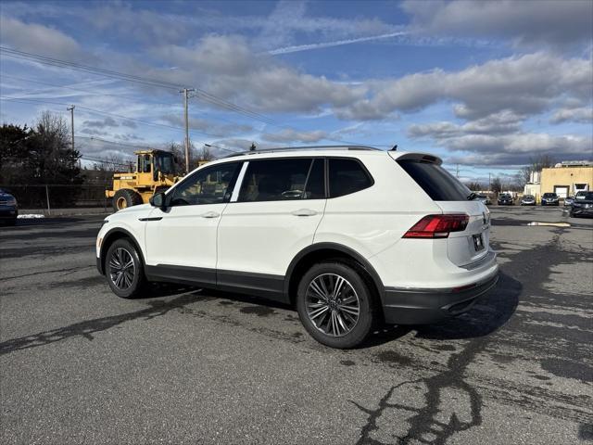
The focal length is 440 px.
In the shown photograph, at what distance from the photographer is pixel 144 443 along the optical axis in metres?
2.71

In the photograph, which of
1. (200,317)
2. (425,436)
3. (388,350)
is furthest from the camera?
(200,317)

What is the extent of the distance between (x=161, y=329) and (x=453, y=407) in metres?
3.06

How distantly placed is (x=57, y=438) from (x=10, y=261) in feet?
25.6

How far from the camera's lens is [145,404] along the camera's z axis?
317 cm

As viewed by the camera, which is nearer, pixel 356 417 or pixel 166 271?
pixel 356 417

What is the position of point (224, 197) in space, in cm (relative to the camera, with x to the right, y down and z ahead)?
(-83, -28, 511)

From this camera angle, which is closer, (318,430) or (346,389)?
(318,430)

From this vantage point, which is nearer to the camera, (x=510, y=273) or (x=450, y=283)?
(x=450, y=283)

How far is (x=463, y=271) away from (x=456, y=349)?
87cm

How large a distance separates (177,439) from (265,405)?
26.2 inches

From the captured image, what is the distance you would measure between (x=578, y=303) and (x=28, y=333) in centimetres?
679

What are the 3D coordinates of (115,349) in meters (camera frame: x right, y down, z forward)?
(-1.71, 1.20, 4.19)

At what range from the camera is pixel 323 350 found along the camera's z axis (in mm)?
4191

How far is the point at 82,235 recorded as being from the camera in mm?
14281

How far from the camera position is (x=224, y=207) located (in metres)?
5.03

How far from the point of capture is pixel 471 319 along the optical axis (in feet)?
17.0

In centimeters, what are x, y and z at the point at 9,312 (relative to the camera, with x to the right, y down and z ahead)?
(-352, 111, 543)

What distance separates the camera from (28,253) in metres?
10.3

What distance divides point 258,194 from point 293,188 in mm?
439

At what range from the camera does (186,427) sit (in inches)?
113

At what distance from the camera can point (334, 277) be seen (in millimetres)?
4219

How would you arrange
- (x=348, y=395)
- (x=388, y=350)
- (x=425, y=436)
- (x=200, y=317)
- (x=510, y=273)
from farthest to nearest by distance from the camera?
1. (x=510, y=273)
2. (x=200, y=317)
3. (x=388, y=350)
4. (x=348, y=395)
5. (x=425, y=436)
